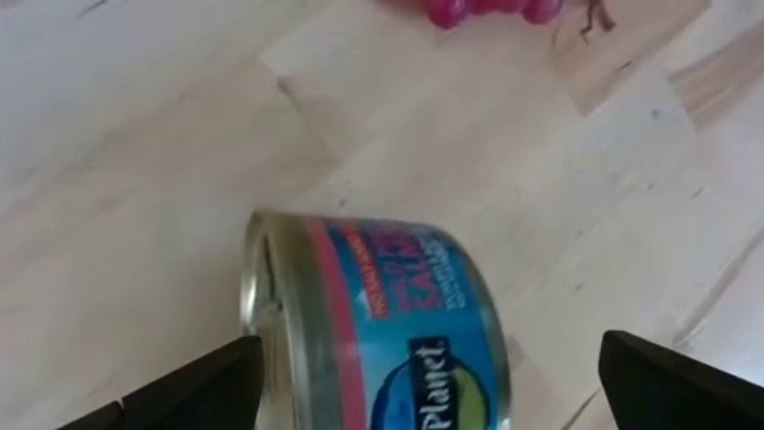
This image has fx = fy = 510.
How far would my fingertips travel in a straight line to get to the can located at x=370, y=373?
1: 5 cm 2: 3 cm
2
